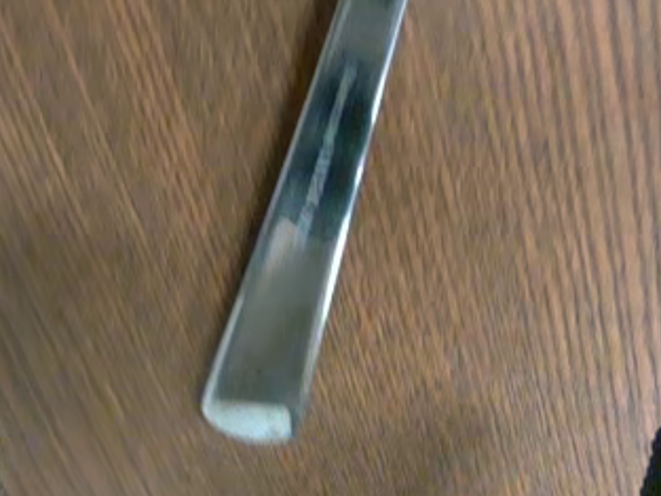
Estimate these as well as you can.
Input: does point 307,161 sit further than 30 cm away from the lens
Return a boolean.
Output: False
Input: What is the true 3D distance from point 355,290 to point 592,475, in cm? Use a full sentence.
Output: A straight line from point 355,290 to point 592,475 would be 6.2 cm long.
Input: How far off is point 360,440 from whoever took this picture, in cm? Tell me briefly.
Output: The z-distance from the camera to point 360,440 is 13.9 cm.
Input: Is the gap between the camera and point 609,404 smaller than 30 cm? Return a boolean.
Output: True
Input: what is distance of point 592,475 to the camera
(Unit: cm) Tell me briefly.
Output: The distance from the camera to point 592,475 is 14.0 cm.
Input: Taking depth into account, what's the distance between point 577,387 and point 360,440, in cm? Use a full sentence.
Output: In the real scene, point 577,387 and point 360,440 are separated by 4.3 cm, point to point.
